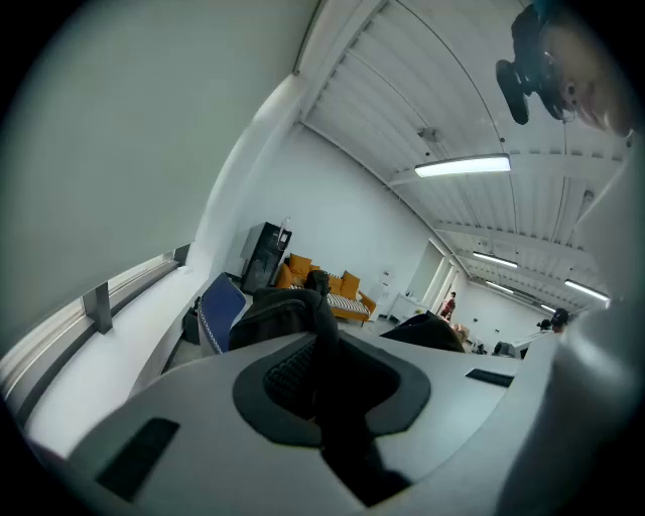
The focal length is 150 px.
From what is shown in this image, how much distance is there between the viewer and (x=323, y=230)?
2.475m

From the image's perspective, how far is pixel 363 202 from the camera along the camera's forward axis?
2.605m

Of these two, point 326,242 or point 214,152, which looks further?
point 326,242

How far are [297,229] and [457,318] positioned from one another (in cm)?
675.8

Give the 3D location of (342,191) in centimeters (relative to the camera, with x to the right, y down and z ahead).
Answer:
(31.6, -108.7, 242.6)

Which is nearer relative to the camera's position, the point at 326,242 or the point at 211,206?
the point at 211,206

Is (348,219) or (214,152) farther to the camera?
(348,219)

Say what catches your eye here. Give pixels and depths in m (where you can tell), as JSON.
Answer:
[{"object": "bag", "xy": [323, 333]}, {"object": "chair", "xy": [216, 307], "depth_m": 0.486}]

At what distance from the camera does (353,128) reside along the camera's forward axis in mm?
1819

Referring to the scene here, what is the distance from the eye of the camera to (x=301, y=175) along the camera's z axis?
2143 millimetres

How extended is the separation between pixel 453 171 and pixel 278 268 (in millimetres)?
2718

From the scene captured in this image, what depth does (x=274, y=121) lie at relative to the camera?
102.6 cm

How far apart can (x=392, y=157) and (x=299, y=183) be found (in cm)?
153.6

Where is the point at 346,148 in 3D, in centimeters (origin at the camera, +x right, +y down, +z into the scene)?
(36.7, -173.7, 213.0)

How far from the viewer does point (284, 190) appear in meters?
2.113

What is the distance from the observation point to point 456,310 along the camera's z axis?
4.586 meters

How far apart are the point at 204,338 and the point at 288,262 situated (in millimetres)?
2079

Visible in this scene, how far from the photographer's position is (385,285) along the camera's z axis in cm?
295.1
